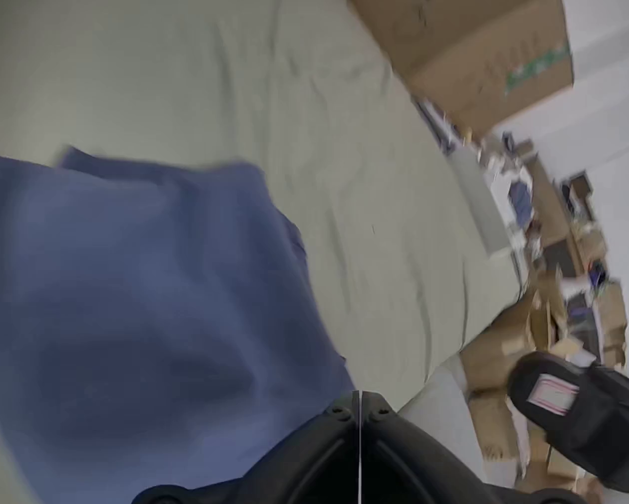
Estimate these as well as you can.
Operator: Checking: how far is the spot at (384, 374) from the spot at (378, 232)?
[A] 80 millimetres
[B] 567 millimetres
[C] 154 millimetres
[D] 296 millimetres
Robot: C
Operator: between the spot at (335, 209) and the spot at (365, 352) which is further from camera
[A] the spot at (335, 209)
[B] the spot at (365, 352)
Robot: A
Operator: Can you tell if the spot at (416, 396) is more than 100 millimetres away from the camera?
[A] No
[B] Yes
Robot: B
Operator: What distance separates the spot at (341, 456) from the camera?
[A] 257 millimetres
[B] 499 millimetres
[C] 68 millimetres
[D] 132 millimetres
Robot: C
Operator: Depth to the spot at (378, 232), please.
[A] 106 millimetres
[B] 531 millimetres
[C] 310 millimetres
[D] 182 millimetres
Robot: C
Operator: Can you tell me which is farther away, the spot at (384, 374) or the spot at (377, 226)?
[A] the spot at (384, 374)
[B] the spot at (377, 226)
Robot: B
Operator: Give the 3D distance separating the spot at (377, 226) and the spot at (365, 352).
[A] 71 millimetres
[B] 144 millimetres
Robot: B
